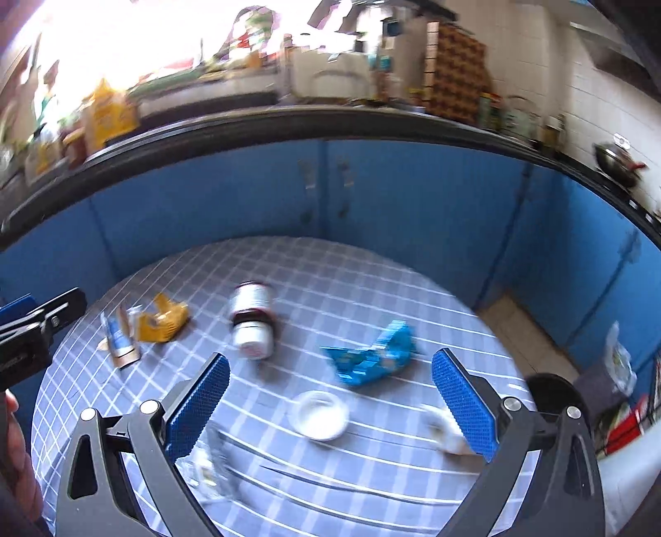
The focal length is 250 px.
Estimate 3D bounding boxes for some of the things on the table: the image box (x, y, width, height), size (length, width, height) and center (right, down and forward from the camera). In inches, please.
- white plastic lid: [233, 321, 40, 38]; [1.3, 0.8, 1.4]; [-2.6, 2.7, 8.3] in
- blue plastic wrapper: [322, 320, 94, 67]; [2.9, 1.4, 1.3]; [1.4, 3.0, 8.1] in

